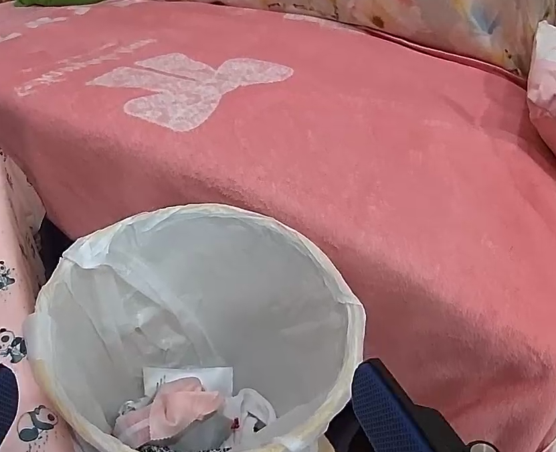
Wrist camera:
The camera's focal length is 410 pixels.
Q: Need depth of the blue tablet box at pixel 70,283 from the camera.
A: This photo doesn't show any blue tablet box.
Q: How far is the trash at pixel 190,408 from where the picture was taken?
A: I'd say 38.6 cm.
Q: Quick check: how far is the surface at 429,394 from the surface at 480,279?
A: It's about 12.5 cm.
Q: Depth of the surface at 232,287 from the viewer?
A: Maybe 42.9 cm.
